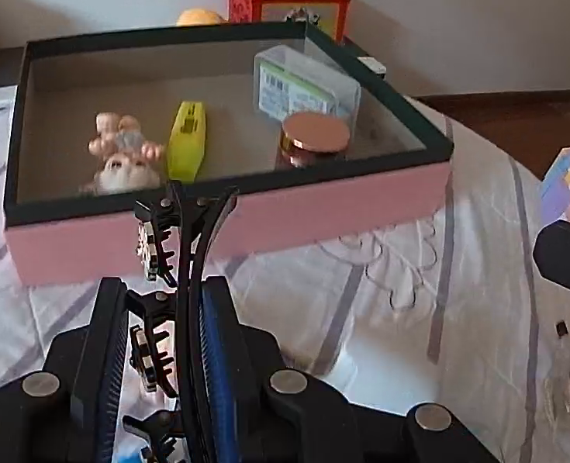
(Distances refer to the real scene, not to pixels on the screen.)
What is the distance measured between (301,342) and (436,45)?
1.917 meters

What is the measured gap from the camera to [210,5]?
4.485 feet

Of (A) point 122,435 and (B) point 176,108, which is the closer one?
(A) point 122,435

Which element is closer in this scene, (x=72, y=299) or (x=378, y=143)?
(x=72, y=299)

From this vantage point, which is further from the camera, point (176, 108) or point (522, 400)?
point (176, 108)

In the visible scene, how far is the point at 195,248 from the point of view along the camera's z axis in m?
0.125

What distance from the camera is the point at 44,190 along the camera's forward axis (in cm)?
28.7

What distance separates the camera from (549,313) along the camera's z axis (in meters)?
0.282

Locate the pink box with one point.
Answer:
[231,226]

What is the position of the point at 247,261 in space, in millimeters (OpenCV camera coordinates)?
(-22, 18, 286)

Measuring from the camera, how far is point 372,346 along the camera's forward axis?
0.194 meters

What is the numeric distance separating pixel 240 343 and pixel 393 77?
1.953m

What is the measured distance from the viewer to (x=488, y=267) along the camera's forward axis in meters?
0.308

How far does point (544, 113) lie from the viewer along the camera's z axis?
2324mm

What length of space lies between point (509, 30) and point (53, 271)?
2.341 meters

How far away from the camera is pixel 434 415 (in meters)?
0.076

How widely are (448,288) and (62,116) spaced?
12.84 inches

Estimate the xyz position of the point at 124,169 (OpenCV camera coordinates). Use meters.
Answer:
(-0.094, -0.036, 0.268)
